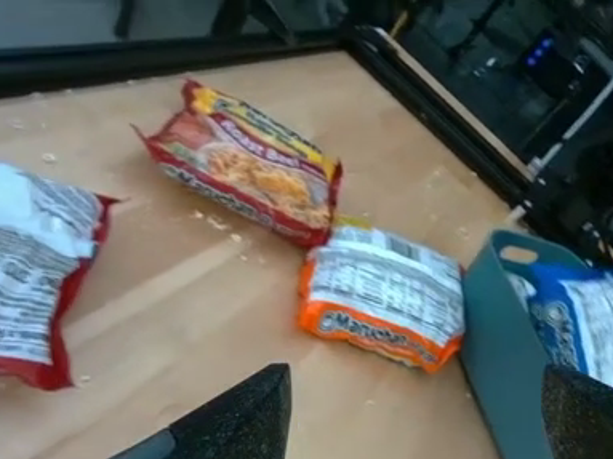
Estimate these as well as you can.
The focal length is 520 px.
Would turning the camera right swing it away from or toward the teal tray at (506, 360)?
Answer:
Toward.
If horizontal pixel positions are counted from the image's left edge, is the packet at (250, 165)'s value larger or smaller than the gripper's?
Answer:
Smaller.
